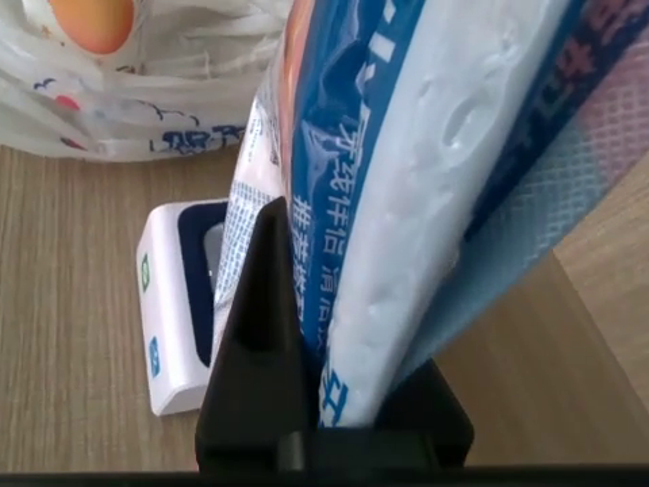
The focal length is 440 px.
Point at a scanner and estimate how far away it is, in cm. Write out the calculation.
Position in the image: (183, 318)
Edges: (163, 416), (184, 202)
Span in pixels = sqrt((184 - 163)^2 + (416 - 202)^2) = 215 px
True span: about 10.4 cm
Depth = focal length * true span / span in pixels = 440 * 10.4 / 215 = 21.3 cm
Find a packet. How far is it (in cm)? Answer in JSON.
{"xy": [410, 203], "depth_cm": 5.0}
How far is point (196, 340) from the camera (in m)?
0.19
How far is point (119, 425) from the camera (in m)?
0.21
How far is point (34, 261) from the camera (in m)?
0.24
